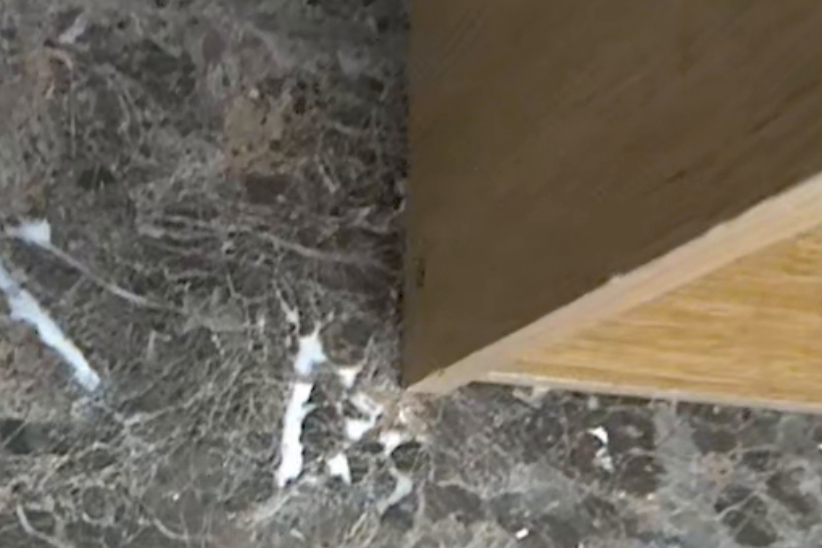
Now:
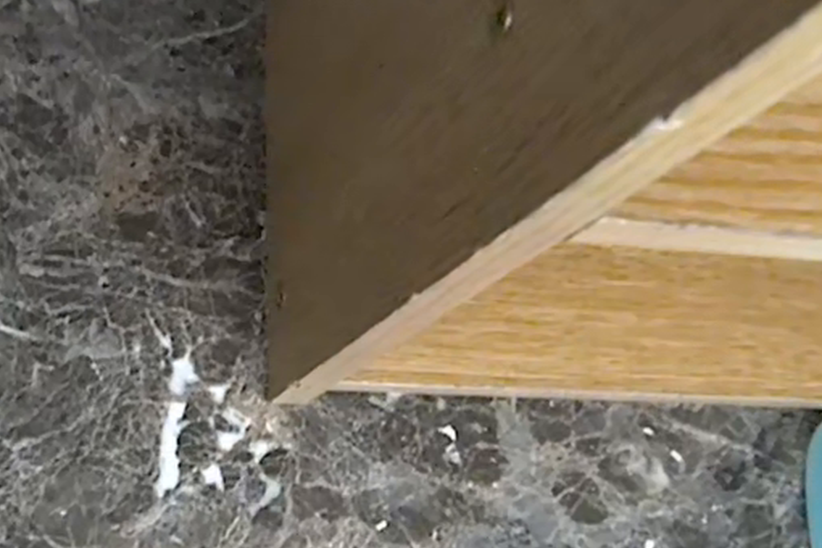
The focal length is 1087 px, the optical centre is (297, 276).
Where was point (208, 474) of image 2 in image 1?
[334, 465]
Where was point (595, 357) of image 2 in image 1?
[773, 360]
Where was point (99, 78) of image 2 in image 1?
[230, 25]
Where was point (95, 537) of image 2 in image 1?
[210, 526]
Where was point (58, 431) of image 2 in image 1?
[174, 407]
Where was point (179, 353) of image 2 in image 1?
[307, 330]
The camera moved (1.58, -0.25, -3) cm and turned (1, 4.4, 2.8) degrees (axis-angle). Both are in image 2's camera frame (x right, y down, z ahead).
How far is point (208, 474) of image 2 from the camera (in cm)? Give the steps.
Match in image 1: (334, 465)
Lens distortion: small, but non-square pixels can throw off triangulation
Estimated depth ≈ 32.1 cm
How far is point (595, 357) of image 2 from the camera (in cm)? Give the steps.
Match in image 1: (773, 360)
Lens distortion: small
With the camera's turn undone = (773, 360) rotated by (-1, -4.4, -2.8) degrees = (681, 356)
Disparity in x = 681 − 595 = 86 px
Pixels from centre = 681 − 297 = 384 px
Depth = (focal length × move right − pixels from centre × move ahead) / disparity = (1087 × 1.58 − 384 × (-3)) / 86 = (1717.46 − (-1152)) / 86 = 2869.46 / 86 = 33.4 cm
